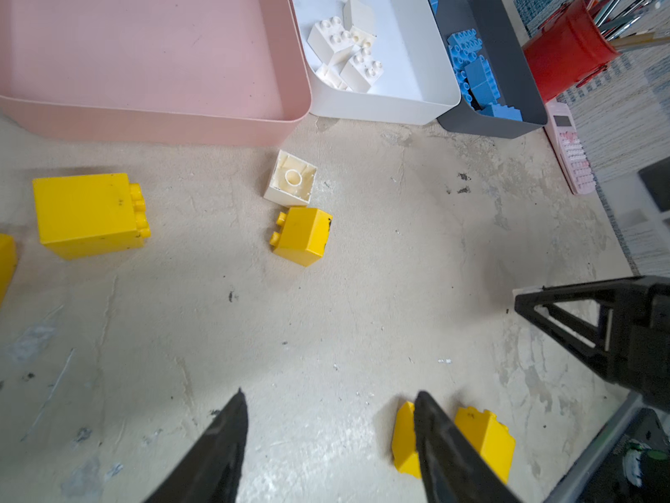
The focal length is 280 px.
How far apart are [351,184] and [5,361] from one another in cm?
24.2

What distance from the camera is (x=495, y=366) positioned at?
0.937 feet

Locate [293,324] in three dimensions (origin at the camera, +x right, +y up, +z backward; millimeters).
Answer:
(-30, -49, -205)

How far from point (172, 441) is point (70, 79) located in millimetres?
218

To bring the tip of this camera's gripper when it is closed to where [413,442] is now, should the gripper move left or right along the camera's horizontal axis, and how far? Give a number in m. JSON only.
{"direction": "right", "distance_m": 0.057}

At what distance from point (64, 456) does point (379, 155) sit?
0.295m

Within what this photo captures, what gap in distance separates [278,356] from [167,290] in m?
0.081

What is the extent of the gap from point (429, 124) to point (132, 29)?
0.296 m

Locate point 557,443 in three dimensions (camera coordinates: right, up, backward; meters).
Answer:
(0.229, -0.184, -0.299)

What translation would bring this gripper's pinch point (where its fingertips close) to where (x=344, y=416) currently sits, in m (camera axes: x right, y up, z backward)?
(0.008, -0.062, -0.110)

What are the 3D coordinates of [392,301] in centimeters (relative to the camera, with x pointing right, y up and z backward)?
(5.0, -4.0, -24.9)

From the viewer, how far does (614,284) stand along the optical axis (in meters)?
0.196

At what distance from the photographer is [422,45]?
13.09 inches

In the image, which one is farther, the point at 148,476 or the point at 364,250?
the point at 364,250

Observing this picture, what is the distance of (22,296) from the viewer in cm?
14.5

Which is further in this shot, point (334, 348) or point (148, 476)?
point (334, 348)

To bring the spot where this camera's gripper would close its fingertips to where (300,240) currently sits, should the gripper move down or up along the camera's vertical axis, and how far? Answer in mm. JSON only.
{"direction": "up", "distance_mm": 55}

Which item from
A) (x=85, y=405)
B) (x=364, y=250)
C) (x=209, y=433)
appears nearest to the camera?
(x=209, y=433)

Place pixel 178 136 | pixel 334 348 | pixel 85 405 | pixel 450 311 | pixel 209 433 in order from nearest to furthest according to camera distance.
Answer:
pixel 209 433
pixel 85 405
pixel 178 136
pixel 334 348
pixel 450 311

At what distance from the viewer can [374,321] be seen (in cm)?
23.6

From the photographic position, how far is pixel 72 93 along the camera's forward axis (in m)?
0.174

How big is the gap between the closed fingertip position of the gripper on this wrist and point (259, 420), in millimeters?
109

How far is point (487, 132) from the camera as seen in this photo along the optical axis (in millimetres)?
365

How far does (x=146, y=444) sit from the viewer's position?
6.05 inches

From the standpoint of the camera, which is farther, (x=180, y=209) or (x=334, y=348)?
(x=334, y=348)

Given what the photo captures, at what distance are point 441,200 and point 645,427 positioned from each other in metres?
0.375

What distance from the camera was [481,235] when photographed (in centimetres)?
32.8
